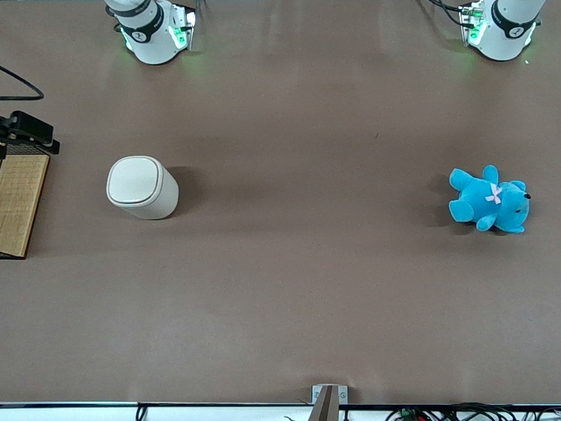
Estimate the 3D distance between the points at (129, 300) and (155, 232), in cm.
18.0
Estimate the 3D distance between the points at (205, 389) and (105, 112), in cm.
82.2
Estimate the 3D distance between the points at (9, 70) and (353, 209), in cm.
114.5
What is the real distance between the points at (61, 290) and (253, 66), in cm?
80.1
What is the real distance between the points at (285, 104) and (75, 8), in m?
0.793
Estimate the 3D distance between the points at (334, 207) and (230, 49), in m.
0.606
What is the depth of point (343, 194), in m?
1.134
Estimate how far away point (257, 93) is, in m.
1.251
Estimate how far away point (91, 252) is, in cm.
109.2
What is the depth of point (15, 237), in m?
1.085
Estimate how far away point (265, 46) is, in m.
1.305
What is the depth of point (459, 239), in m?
1.088
